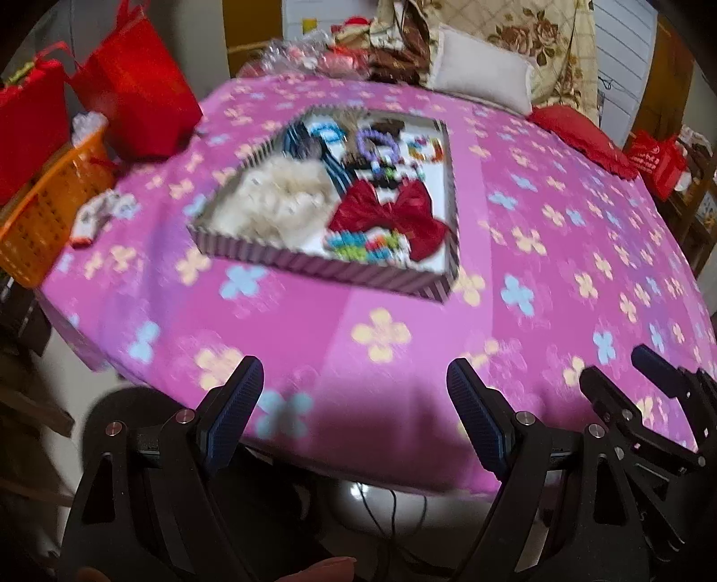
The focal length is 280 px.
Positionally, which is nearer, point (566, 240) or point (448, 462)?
point (448, 462)

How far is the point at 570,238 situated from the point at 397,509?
57.7cm

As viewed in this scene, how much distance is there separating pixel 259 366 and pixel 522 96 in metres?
1.157

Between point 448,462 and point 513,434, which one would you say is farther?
point 448,462

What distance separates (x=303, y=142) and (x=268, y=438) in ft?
1.059

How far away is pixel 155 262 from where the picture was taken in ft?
0.745

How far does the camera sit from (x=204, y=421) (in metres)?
0.070

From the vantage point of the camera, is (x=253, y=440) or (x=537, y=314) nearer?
(x=253, y=440)

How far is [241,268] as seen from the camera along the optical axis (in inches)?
8.87

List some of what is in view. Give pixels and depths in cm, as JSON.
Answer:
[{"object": "striped open box", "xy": [313, 263], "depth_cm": 20.6}]

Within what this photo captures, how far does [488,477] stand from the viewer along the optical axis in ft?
0.439

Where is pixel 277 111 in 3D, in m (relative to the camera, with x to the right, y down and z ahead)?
(-0.161, -0.379, 0.472)

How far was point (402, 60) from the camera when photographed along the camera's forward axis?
71.1cm

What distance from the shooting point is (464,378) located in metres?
0.099

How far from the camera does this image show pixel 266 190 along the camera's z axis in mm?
229

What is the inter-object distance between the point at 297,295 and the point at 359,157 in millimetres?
203

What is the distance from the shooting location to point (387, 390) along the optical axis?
171 mm

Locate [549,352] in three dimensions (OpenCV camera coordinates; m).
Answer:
(0.163, 0.050, 0.185)
